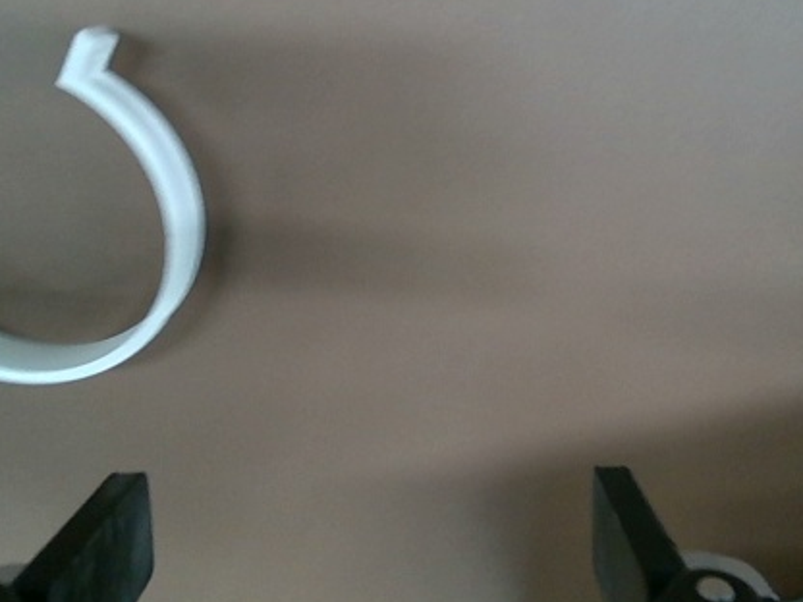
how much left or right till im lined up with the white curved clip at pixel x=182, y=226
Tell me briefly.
Around 100 millimetres left.
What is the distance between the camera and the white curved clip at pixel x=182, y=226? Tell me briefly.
Roughly 340 millimetres.
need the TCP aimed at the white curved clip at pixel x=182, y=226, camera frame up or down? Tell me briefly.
Nudge it up.
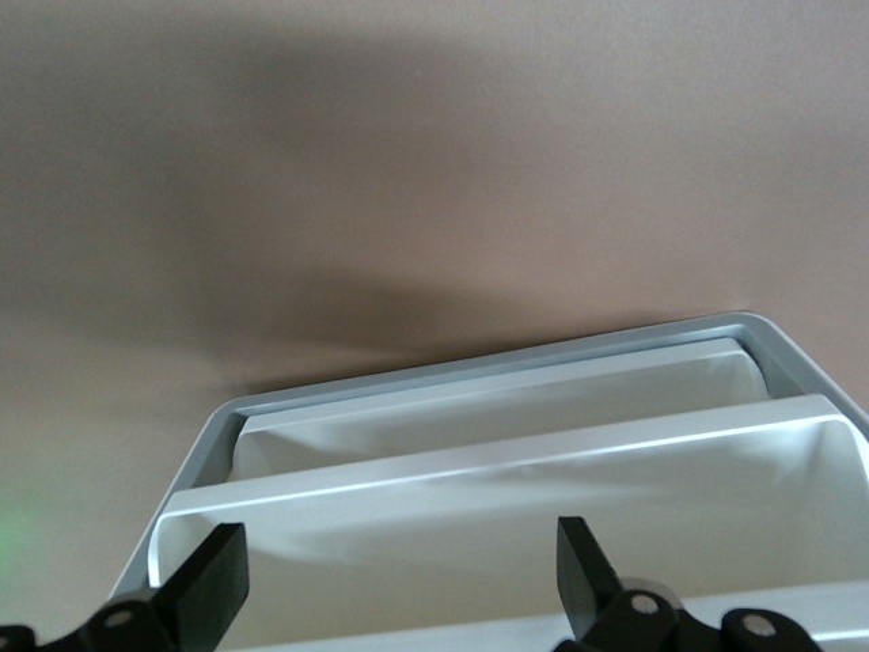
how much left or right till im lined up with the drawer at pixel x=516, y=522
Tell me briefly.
Around 40 millimetres right.
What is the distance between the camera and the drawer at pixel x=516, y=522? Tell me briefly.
Roughly 201 millimetres.
